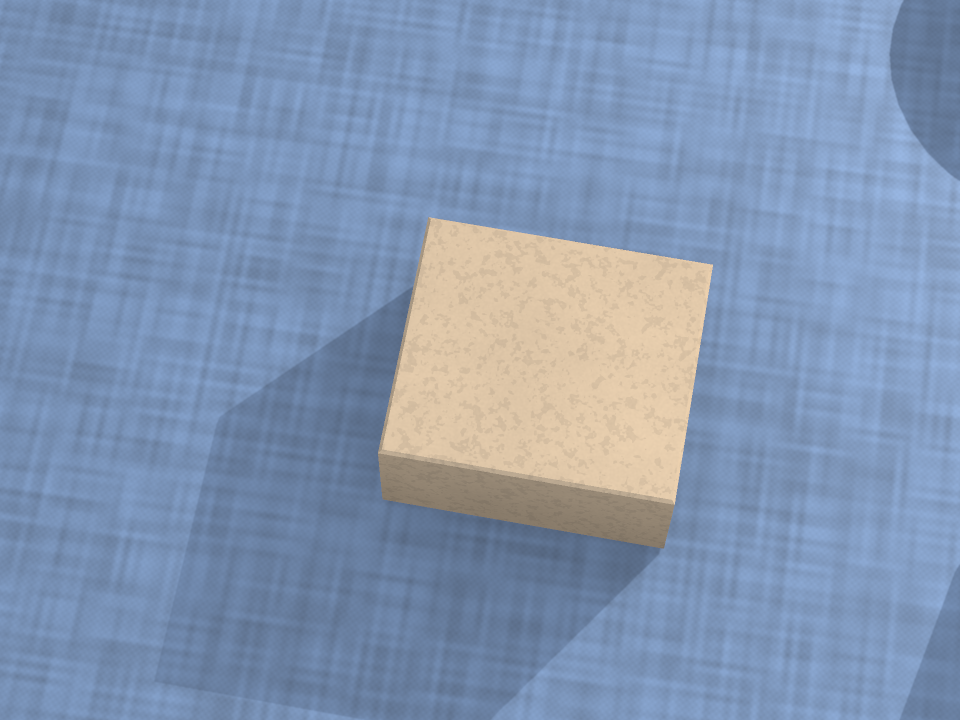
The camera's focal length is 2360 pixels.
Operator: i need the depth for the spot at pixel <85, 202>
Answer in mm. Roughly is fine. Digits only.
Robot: 608
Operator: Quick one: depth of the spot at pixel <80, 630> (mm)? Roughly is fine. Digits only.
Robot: 564
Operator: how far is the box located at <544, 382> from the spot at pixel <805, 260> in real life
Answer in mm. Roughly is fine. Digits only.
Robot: 90
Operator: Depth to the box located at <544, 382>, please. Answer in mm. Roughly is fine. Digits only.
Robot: 553
